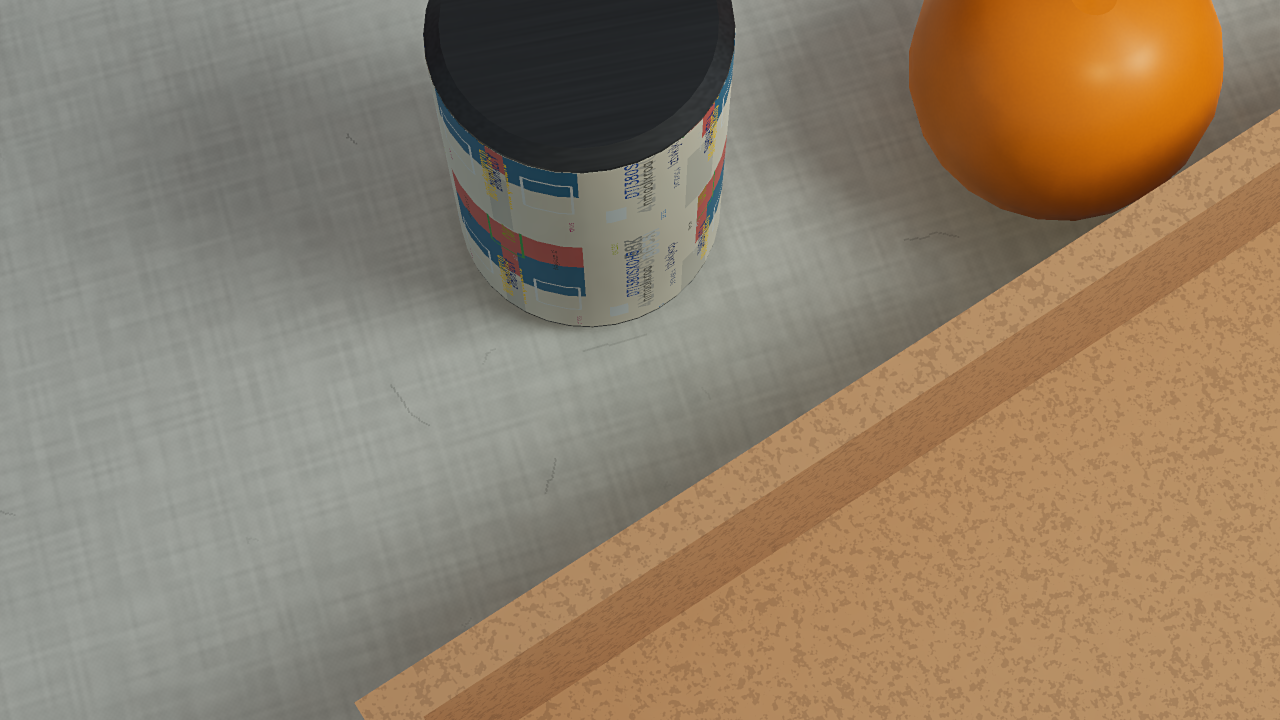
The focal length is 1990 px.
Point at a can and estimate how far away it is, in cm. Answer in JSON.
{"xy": [584, 145], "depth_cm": 45.7}
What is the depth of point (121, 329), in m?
0.56
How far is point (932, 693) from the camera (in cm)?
52.1
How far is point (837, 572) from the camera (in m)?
0.53
